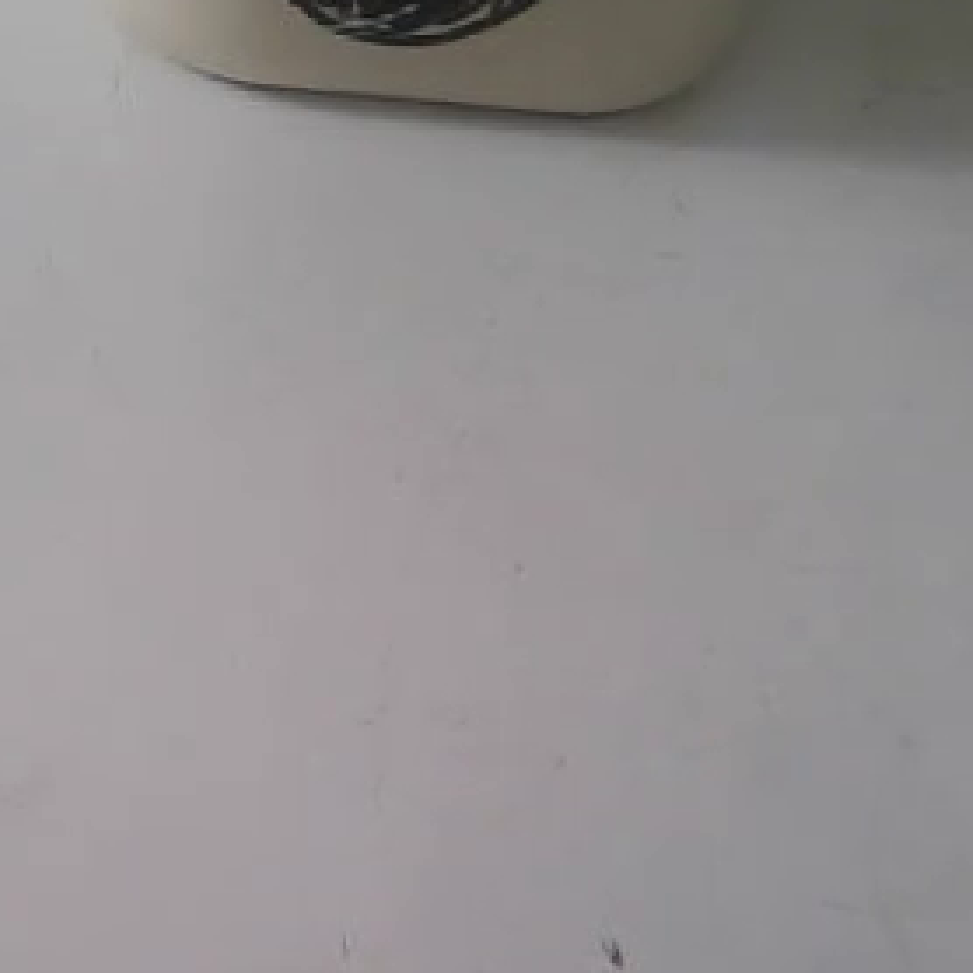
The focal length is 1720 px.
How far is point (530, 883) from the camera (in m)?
0.260
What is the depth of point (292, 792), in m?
0.268
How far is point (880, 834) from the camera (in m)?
0.274
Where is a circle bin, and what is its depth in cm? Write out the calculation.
Position in the image: (428, 19)
Endpoints: (127, 26), (736, 26)
Apparent span = 736 - 127 = 609 px
Physical span: about 14.2 cm
Depth = focal length * physical span / apparent span = 1720 * 14.2 / 609 = 40.1 cm
